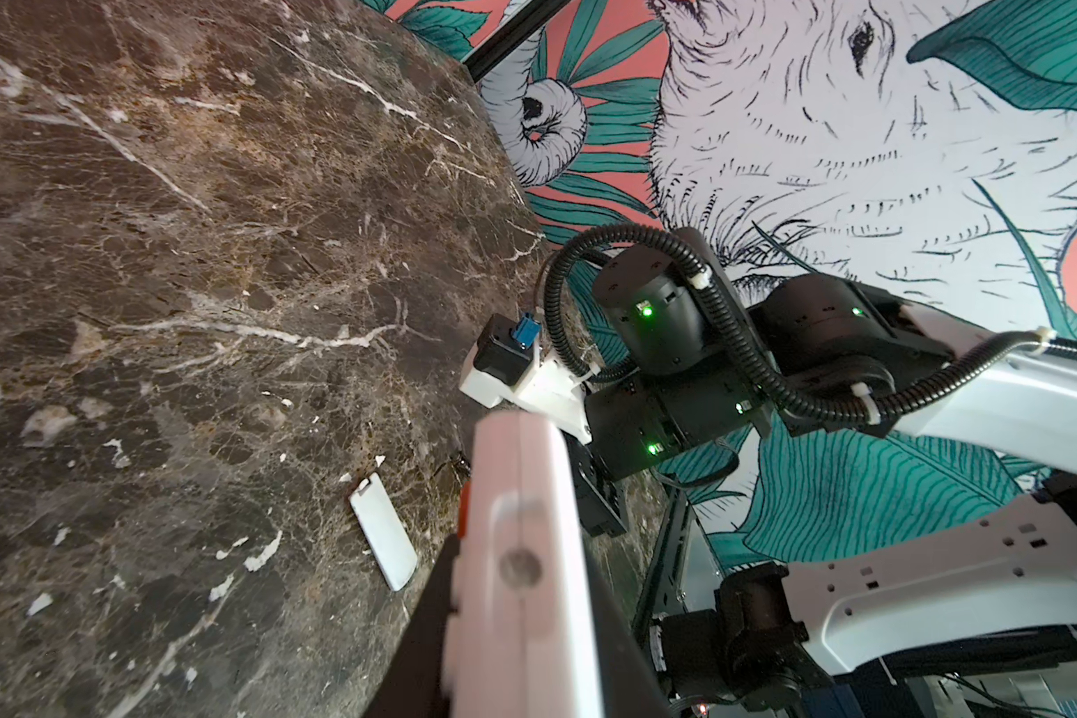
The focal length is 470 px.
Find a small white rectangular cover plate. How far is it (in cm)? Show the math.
Position in the image: (383, 528)
Endpoints: (361, 482), (407, 582)
Size in pixels = √((407 - 361)² + (582 - 482)²) = 110 px
Actual size ≈ 6.3 cm
Distance from the camera = focal length · actual size / size in pixels = 470 · 6.3 / 110 = 26.9 cm
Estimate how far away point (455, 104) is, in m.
0.666
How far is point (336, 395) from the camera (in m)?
0.297
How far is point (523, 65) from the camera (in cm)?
81.0
